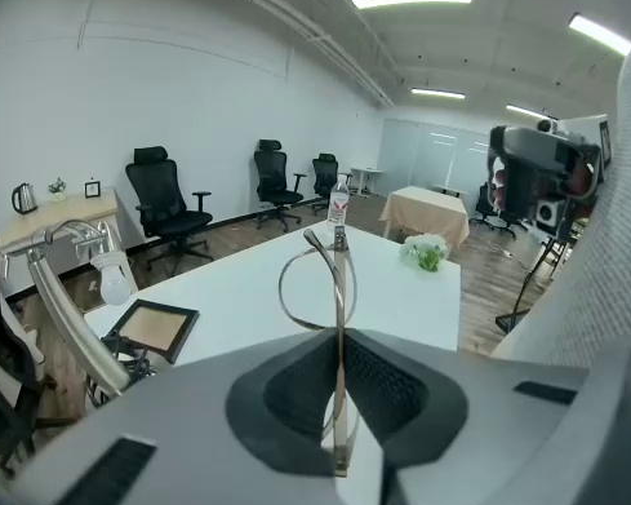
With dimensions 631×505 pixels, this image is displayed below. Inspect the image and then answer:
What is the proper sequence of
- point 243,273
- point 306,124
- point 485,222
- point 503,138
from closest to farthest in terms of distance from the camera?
point 503,138 → point 243,273 → point 306,124 → point 485,222

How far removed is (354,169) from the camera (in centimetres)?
459.1

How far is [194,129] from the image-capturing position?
173.3cm

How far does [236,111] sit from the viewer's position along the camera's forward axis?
6.512 feet

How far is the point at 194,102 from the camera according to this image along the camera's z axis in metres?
1.56

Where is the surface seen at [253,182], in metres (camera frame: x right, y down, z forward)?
(-0.938, -1.021, 2.709)

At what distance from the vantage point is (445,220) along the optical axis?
5.193 ft

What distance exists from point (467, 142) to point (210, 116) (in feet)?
16.93

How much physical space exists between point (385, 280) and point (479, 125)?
525.4cm

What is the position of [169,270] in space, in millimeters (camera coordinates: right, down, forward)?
(-1410, 201, 1664)

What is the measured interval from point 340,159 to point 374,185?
1.70 meters

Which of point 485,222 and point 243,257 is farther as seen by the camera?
point 485,222

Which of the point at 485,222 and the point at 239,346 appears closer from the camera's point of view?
the point at 239,346

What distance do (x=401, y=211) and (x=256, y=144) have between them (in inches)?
84.83

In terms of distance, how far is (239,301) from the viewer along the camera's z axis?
0.42 metres

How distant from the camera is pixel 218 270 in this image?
0.50 meters

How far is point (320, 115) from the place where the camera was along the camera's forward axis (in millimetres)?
3034

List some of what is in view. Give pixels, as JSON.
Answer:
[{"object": "glasses", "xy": [337, 288]}]
